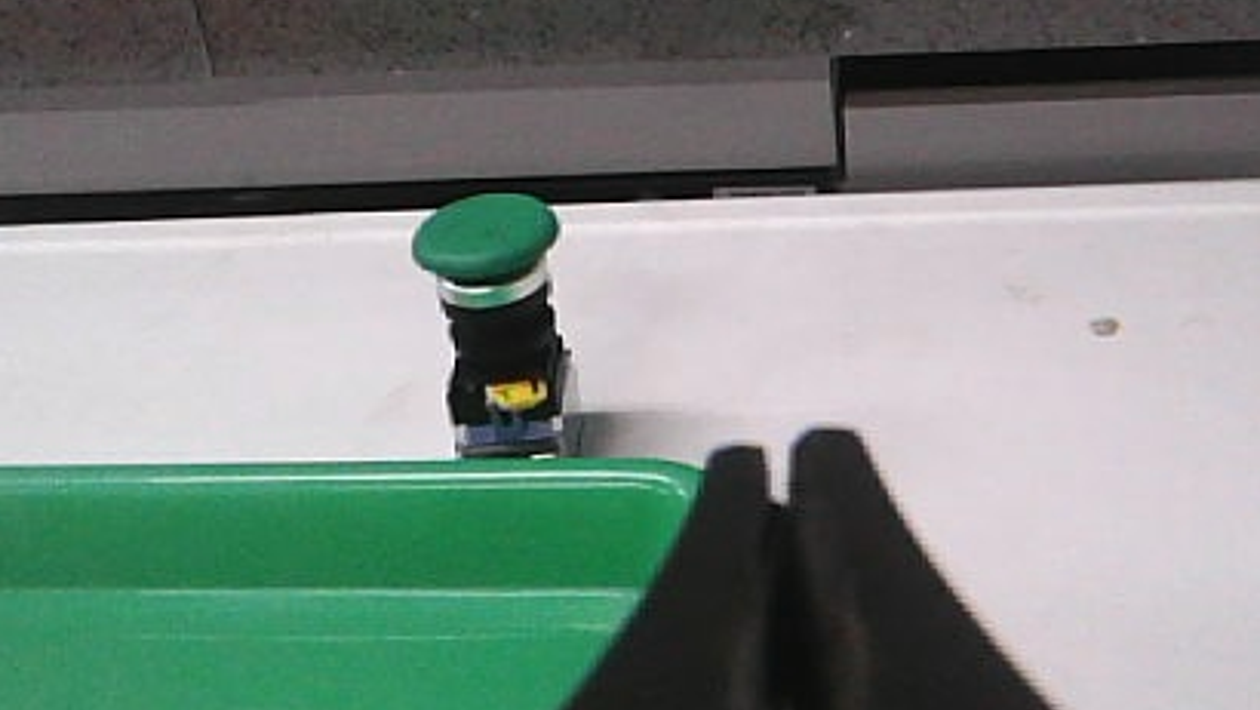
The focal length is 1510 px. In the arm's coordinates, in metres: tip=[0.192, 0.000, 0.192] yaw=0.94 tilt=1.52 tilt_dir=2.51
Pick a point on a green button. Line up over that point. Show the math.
Green button: pixel (493, 324)
Going straight down, the gripper lands: below the image
Gap right in the image ≈ -0.086 m
Gap up in the image ≈ 0.247 m
Image right, in the arm's axes = (cos(yaw), sin(yaw)) = (cos(0.94), sin(0.94)) = (0.590, 0.808)
Image up, in the arm's axes = (-sin(yaw), cos(yaw)) = (-0.808, 0.590)
Move = gap right · image right + gap up · image up = -0.086 · (0.590, 0.808) + 0.247 · (-0.808, 0.590) = (-0.250, 0.076) m
Target = tip + move = (0.192, 0.000) + (-0.250, 0.076) = (-0.058, 0.076) m
Distance to move = √((-0.250)² + 0.076²) = 0.261 m
Already lined up (within 0.02 m)? 0.261 ≥ 0.02, so no
